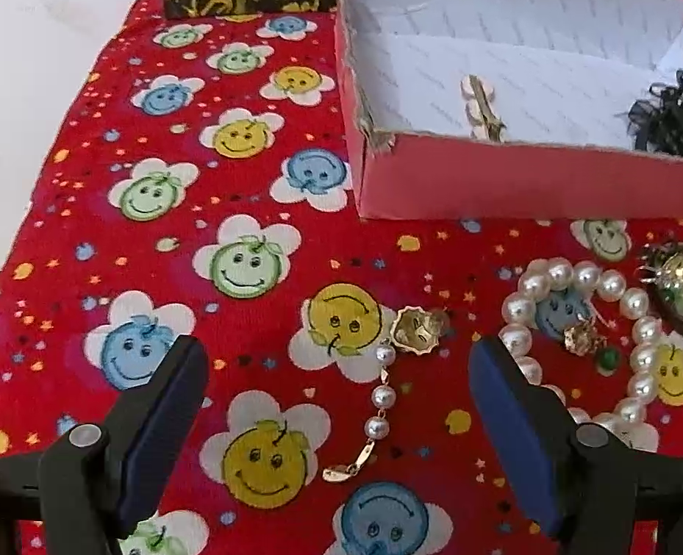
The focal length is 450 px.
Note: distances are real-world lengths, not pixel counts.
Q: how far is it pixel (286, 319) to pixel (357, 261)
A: 1.4 inches.
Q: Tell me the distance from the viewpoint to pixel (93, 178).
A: 7.4 inches.
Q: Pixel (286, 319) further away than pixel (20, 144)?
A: No.
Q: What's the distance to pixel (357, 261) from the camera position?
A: 6.9 inches.
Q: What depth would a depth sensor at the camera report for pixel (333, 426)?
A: 5.6 inches.
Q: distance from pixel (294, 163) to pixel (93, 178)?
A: 3.8 inches.
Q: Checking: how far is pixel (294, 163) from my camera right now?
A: 7.9 inches.
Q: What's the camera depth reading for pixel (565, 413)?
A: 3.2 inches.
